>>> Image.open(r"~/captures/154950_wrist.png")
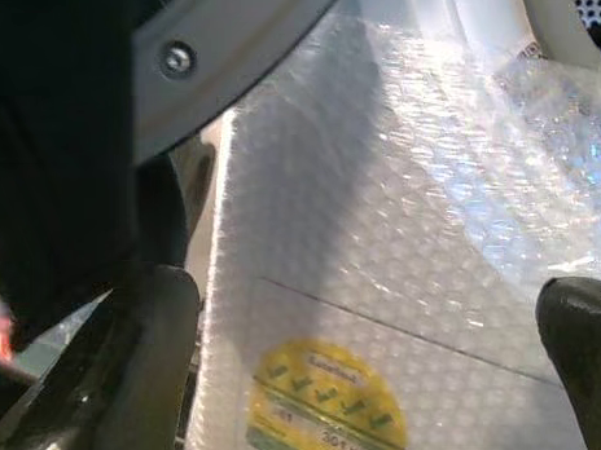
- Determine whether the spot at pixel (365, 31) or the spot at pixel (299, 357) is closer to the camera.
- The spot at pixel (365, 31).
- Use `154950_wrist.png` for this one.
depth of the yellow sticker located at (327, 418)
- 0.245m.
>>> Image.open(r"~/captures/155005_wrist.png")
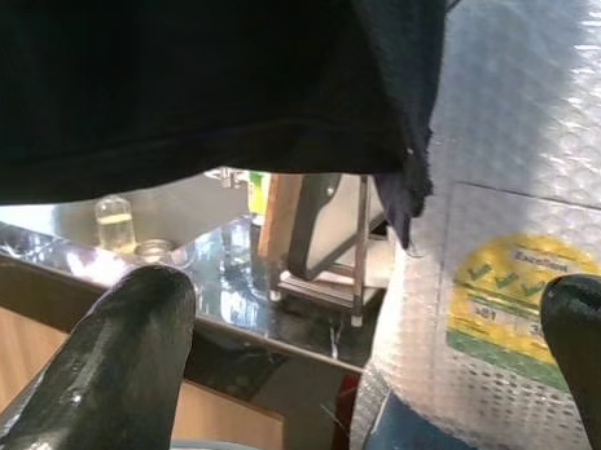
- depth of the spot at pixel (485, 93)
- 0.228m.
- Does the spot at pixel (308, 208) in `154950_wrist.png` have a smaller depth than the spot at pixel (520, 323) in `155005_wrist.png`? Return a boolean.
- True
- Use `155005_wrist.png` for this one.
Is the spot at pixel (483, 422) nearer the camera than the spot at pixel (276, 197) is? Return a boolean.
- True
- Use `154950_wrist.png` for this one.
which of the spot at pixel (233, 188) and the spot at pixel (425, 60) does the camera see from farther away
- The spot at pixel (233, 188).
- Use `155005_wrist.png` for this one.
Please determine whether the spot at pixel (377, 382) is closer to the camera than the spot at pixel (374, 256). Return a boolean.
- True
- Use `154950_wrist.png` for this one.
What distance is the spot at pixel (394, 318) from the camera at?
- 0.212m.
